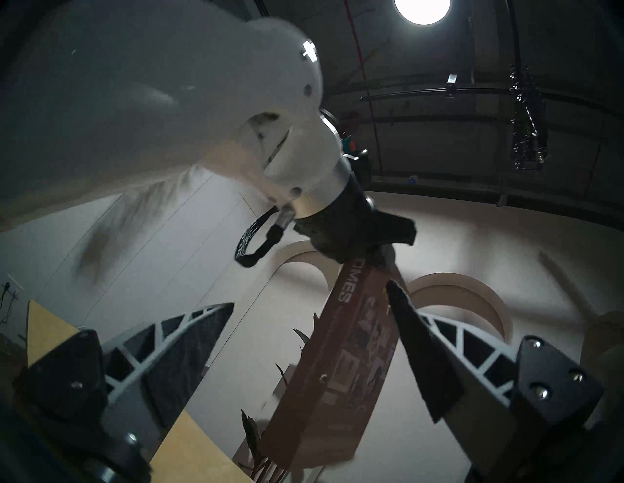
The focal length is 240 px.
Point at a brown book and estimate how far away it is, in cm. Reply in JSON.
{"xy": [321, 416], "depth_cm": 22.8}
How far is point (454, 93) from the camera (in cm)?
136.3
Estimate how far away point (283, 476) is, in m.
1.168
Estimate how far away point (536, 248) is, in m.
1.503
